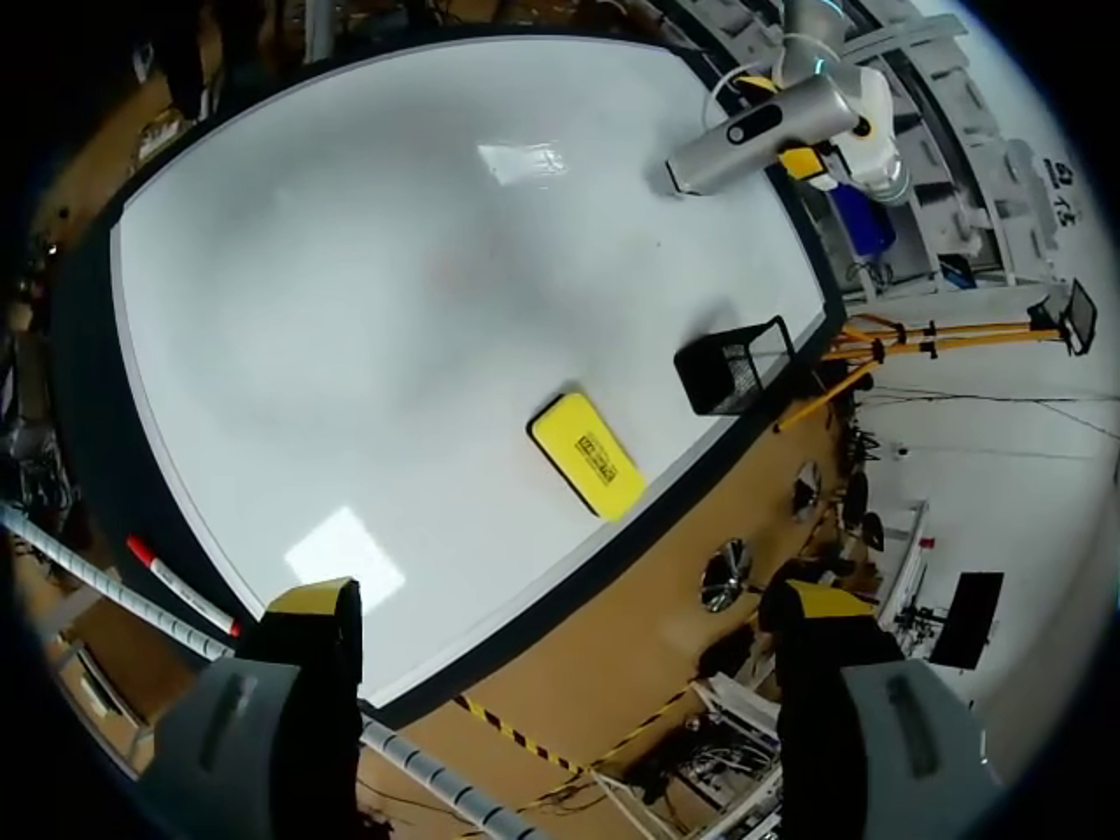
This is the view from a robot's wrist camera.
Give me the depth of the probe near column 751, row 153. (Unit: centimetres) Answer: Roughly 20.5 cm.
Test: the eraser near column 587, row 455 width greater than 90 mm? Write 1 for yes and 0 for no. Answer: 0
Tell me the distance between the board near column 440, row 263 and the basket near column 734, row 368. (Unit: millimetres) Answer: I get 272 mm.
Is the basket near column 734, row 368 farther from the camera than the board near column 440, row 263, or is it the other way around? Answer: The basket is further away.
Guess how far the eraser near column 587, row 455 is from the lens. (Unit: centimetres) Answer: The eraser near column 587, row 455 sits about 29.2 cm away.
